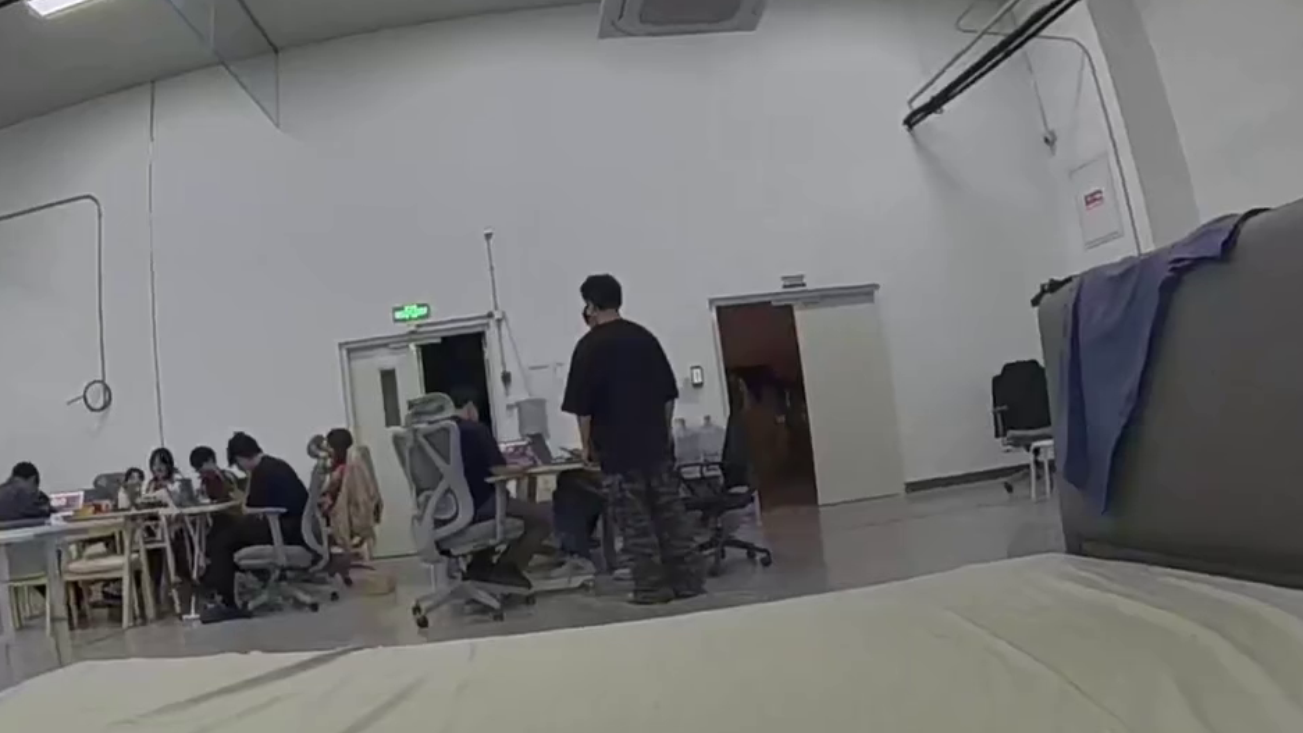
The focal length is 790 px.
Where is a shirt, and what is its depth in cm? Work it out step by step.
Pixel: (619, 385)
Opposite edges: (611, 468), (628, 322)
Apparent size = sqrt((628 - 611)^2 + (468 - 322)^2) = 147 px
True size ≈ 72.7 cm
Depth = focal length * true size / apparent size = 790 * 72.7 / 147 = 390.7 cm
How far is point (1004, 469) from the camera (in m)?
7.26
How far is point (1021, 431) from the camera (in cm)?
615.2
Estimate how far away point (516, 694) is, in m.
1.02
